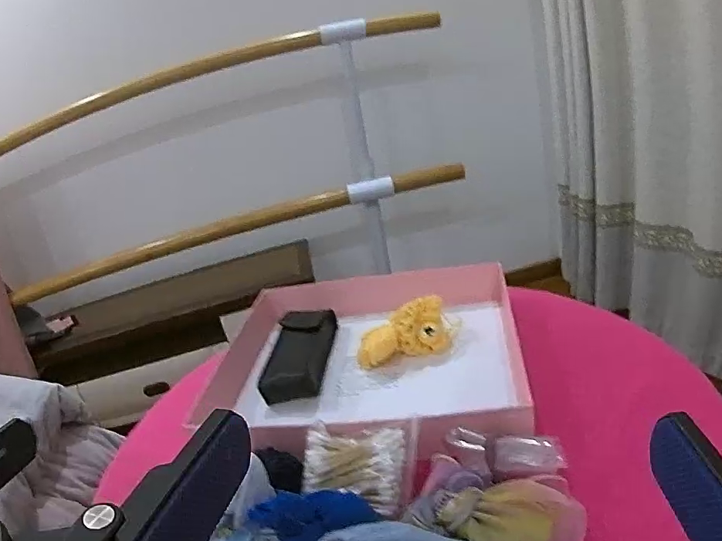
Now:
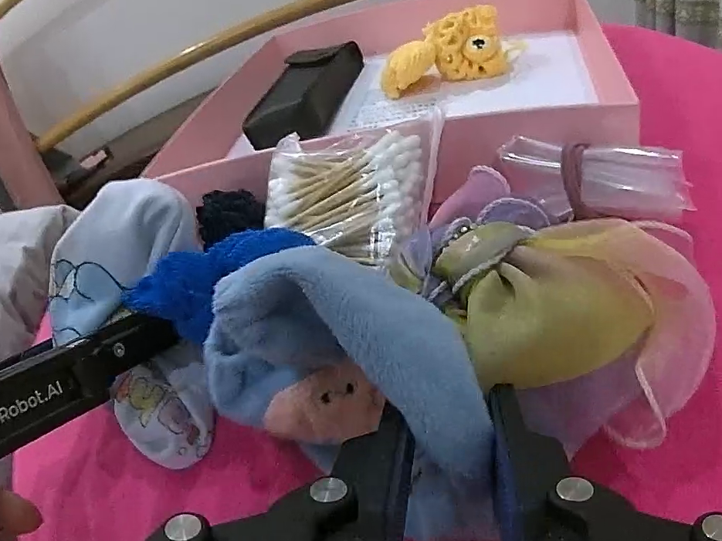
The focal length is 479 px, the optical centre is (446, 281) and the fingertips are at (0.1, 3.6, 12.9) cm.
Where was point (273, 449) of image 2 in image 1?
out of view
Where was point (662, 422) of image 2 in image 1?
out of view
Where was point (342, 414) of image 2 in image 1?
out of view
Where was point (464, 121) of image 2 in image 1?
[427, 420]
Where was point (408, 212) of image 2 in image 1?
[399, 479]
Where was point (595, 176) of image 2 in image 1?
[504, 454]
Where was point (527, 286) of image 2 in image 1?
[495, 521]
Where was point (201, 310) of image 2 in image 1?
[303, 534]
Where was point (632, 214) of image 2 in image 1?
[529, 472]
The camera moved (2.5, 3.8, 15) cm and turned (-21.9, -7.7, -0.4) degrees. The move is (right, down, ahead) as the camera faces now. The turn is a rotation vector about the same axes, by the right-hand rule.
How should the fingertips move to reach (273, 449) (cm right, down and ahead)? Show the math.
In image 1: out of view, so can't triangulate
Depth by eye ≈ 16.7 cm
Right of the camera ≈ -6.6 cm
Down from the camera ≈ 6.5 cm
Offset = (right, down, depth) - fingertips = (-6.6, 6.5, 16.7) - (0.1, 3.6, 12.9) = (-6.7, 2.9, 3.8) cm
Between the fingers? no
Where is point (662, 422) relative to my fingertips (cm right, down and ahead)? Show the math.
In image 1: out of view, so can't triangulate
Depth by eye ≈ 12.6 cm
Right of the camera ≈ 6.4 cm
Down from the camera ≈ 4.2 cm
Offset = (right, down, depth) - fingertips = (6.4, 4.2, 12.6) - (0.1, 3.6, 12.9) = (6.3, 0.6, -0.3) cm
Between the fingers? no
